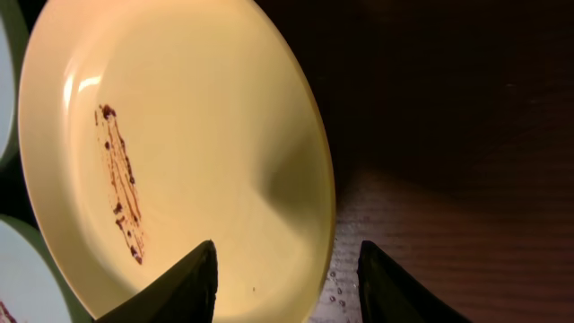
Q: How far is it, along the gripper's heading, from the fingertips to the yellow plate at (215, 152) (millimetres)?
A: 48 millimetres
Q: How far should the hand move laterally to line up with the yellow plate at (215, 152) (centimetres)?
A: 3.1 centimetres to the left
